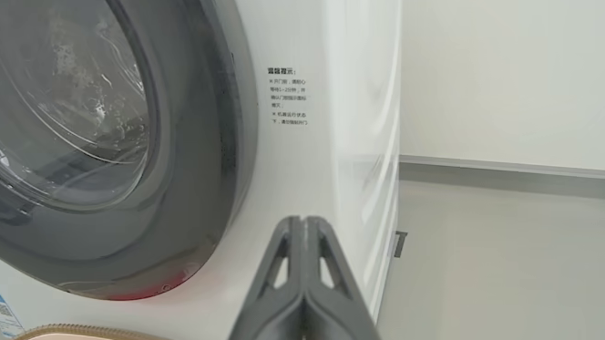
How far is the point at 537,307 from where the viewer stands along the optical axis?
72.7 centimetres

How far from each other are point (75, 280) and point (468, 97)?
799 millimetres

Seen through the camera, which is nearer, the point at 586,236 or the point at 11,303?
the point at 11,303

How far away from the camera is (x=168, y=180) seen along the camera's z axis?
0.38 meters

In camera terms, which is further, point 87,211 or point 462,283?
point 462,283

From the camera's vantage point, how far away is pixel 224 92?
1.018 ft

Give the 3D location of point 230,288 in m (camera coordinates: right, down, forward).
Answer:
(-0.079, 0.127, 0.469)

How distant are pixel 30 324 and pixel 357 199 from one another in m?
0.55

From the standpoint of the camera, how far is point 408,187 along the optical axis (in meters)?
1.09

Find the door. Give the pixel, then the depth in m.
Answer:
(11,80), 0.489 m

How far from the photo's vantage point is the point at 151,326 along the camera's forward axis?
1.788ft

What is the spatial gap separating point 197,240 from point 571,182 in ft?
3.24

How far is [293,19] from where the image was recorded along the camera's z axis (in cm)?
31.8

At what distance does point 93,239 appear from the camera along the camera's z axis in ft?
1.47

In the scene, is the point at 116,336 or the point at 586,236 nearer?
the point at 116,336

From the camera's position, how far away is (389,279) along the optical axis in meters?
0.81

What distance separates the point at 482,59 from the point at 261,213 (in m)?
0.67

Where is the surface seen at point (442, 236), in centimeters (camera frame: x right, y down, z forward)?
(28.5, 13.6, 91.9)
